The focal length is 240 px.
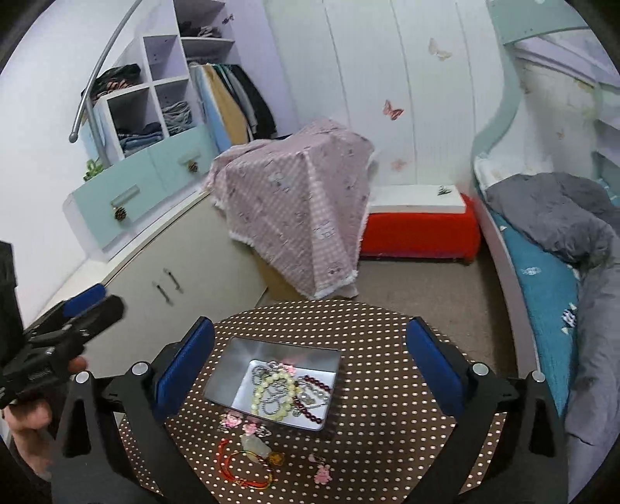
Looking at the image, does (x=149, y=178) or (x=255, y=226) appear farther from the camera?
(x=255, y=226)

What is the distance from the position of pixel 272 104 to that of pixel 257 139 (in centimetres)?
29.1

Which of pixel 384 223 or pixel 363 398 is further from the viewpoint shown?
pixel 384 223

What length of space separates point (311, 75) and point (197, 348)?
5.090 ft

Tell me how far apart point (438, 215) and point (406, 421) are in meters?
1.168

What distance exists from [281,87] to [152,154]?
89.7cm

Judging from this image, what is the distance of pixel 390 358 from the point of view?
27.6cm

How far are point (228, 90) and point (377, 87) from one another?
2.739 ft

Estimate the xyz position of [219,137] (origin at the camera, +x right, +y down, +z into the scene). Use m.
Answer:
(-0.436, -0.566, 1.021)

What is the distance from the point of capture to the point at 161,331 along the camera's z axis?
739 millimetres

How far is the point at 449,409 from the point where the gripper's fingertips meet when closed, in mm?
86

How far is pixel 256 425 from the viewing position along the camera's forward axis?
0.762ft

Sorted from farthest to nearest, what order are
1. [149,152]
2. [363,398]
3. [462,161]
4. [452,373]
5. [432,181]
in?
1. [432,181]
2. [462,161]
3. [149,152]
4. [363,398]
5. [452,373]

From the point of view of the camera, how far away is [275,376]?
28.2 cm

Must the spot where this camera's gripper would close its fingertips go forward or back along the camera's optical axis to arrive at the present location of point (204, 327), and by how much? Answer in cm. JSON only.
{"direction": "back", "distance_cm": 3.0}

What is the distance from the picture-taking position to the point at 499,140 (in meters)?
0.968

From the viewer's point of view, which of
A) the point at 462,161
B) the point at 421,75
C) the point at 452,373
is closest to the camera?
the point at 452,373

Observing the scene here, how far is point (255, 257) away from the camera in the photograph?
4.175 ft

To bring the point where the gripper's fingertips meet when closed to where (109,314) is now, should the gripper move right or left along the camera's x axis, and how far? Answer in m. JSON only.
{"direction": "left", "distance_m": 0.131}

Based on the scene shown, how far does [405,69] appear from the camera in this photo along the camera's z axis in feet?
3.192

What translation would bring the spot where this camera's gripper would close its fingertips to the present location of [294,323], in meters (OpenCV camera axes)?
(-0.023, 0.075, 0.236)

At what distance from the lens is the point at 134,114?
751mm

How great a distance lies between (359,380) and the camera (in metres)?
0.265

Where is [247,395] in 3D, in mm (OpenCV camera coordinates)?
(-82, 191, 272)

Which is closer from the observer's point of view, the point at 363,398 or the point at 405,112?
the point at 363,398

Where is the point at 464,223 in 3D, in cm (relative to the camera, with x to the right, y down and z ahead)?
(83.3, -15.6, 108.7)

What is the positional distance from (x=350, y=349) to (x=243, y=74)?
1.469m
